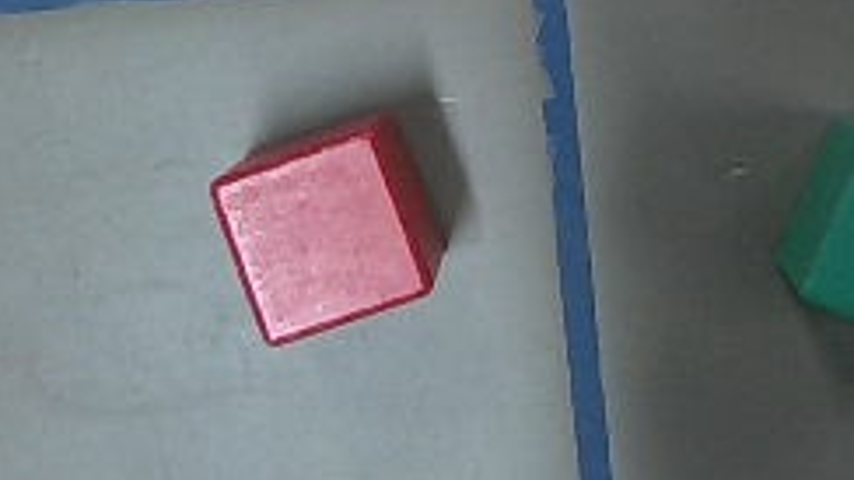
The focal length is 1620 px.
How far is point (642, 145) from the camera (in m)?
0.487
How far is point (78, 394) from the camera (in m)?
0.497
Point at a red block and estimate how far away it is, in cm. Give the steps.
Pixel: (330, 225)
Edge pixels: (301, 141), (362, 317)
Size in pixels = sqrt((362 - 301)^2 + (317 - 141)^2) = 186 px
True size: about 5.0 cm
Depth = focal length * true size / size in pixels = 1620 * 5.0 / 186 = 43.5 cm
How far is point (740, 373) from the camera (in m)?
0.492
